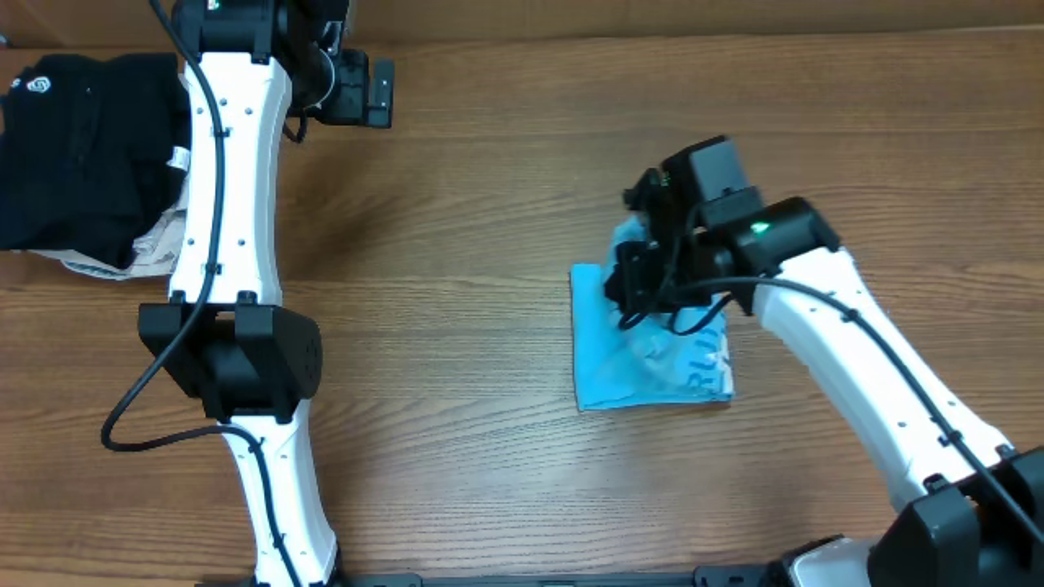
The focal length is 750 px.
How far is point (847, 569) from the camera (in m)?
0.575
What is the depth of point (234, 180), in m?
0.509
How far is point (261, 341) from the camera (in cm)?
49.5
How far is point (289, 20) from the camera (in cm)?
54.5
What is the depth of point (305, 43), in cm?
58.4
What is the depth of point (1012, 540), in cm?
44.9
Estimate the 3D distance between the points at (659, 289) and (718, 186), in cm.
12.6
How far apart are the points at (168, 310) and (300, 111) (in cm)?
28.4
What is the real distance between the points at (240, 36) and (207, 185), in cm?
10.9
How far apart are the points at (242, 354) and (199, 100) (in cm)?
18.3
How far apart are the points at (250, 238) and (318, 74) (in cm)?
21.3
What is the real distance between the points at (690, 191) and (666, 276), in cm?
8.9
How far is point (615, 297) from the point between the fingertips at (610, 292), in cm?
2.2
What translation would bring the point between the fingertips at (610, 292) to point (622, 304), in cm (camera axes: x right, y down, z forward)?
0.0, 1.1, -9.2
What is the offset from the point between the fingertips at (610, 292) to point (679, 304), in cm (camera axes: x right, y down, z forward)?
5.5, 1.1, -8.6
